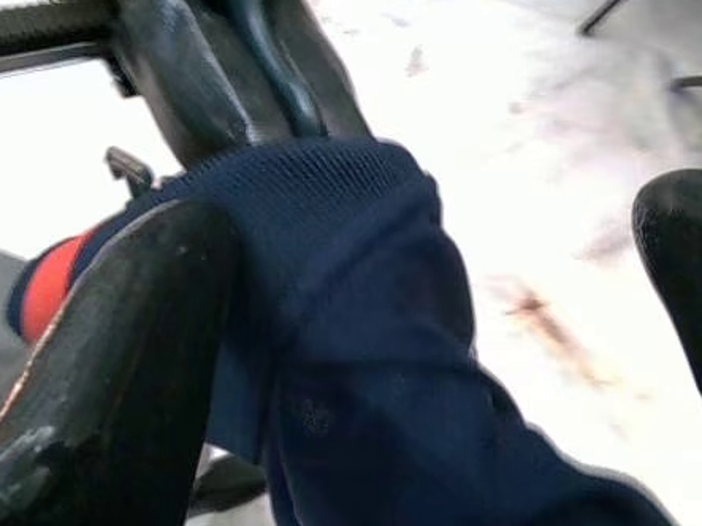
What's the camera's distance to the surface at [680, 300]? Round it.
Answer:
9 centimetres.
Along the viewing direction, how far away is the surface at [176, 493]? Round it.
Answer:
7 centimetres.
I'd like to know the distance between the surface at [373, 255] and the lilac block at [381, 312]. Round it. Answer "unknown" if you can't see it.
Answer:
unknown
Can you see a navy garment? True or false?
Answer:
True.
